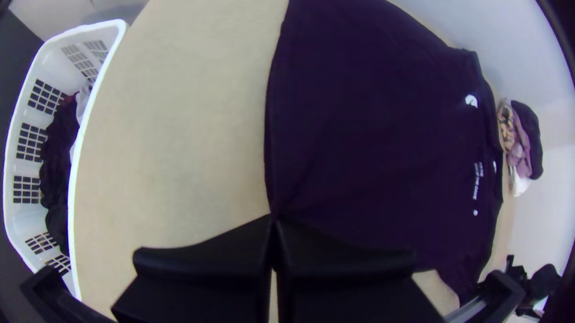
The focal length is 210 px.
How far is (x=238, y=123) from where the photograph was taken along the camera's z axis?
9.25 inches

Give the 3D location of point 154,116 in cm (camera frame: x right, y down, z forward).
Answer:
(-14.9, -6.2, 22.4)

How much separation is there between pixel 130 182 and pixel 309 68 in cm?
27.5

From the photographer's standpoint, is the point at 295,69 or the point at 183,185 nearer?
the point at 183,185

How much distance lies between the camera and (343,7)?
0.881 feet

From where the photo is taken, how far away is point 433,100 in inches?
10.51

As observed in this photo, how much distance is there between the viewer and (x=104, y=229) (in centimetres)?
20.2

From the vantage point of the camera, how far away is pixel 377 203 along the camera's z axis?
0.246 meters

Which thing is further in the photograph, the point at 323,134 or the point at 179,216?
the point at 323,134

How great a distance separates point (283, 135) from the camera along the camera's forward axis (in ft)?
0.789

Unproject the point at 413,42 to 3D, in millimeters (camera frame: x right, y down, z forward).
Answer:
(271, -239, 277)

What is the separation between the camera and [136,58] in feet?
0.742

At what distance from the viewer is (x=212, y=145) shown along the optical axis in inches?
9.03

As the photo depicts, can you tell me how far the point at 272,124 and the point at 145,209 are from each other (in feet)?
0.614

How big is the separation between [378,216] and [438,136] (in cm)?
18.0

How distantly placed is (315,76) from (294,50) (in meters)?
0.049

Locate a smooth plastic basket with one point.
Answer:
(102, 29)
